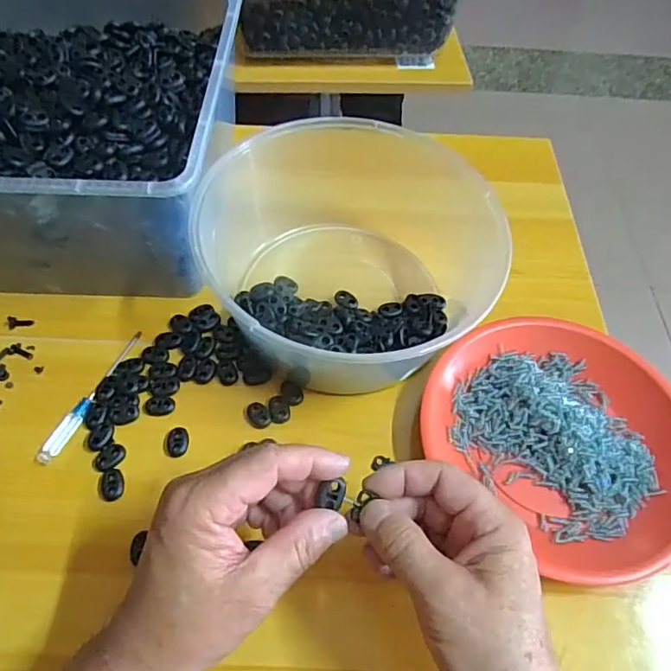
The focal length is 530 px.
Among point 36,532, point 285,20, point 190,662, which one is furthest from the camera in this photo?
point 285,20

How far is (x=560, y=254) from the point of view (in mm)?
519

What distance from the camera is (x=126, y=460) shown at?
38.0 centimetres

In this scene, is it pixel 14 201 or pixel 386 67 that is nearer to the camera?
pixel 14 201

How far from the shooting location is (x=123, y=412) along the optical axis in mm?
398

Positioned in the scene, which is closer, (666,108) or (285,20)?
(285,20)

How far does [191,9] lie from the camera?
1.703 ft

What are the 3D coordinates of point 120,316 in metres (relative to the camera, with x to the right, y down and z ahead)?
(-0.183, -0.017, 0.453)

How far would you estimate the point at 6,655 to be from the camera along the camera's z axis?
316 millimetres

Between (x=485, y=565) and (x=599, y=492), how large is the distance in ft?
0.53

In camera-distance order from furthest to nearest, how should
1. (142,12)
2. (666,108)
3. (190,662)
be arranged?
1. (666,108)
2. (142,12)
3. (190,662)

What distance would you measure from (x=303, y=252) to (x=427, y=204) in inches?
4.74

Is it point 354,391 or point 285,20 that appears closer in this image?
point 354,391

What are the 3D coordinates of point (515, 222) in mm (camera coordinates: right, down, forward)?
(188, -118, 552)

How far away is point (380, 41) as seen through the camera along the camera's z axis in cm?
65.2

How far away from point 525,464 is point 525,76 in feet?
5.22

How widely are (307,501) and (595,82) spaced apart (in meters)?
1.74

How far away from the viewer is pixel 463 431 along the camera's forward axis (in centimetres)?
39.5

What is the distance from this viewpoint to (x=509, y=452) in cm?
38.8

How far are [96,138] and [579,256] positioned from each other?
1.444ft

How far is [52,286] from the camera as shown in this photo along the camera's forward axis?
456mm

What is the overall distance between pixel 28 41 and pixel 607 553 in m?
0.66

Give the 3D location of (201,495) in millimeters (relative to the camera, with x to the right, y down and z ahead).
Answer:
(-63, 74, 247)
